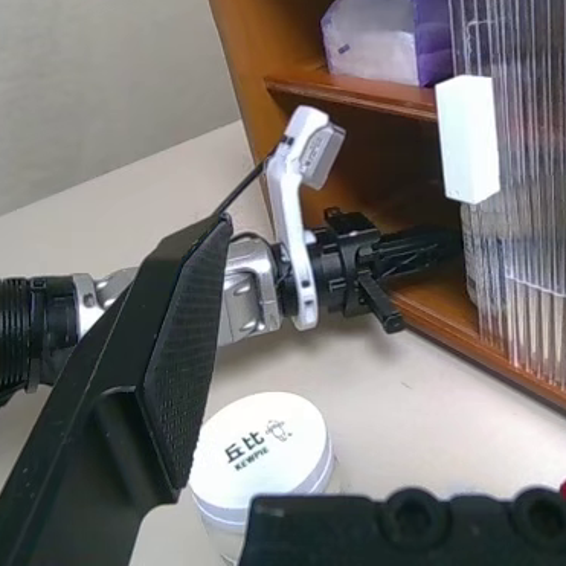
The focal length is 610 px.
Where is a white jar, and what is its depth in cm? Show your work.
Pixel: (264, 444)
Opposite edges: (198, 507), (322, 420)
Size in pixels = sqrt((322 - 198)**2 + (507 - 420)**2) = 151 px
Actual size ~ 5.3 cm
Distance = focal length * actual size / size in pixels = 610 * 5.3 / 151 = 21.4 cm
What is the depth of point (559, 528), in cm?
6.2
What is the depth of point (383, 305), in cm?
34.7
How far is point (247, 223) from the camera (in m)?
0.551
